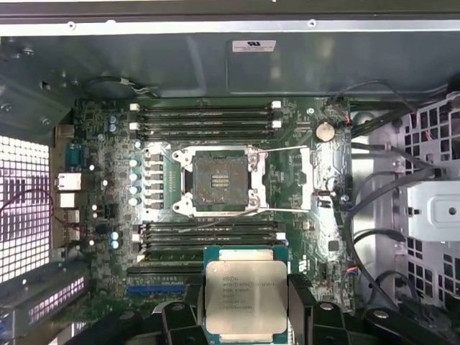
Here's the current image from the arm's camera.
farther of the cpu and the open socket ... The open socket.
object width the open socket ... 8.6 centimetres.
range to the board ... 31.0 centimetres.
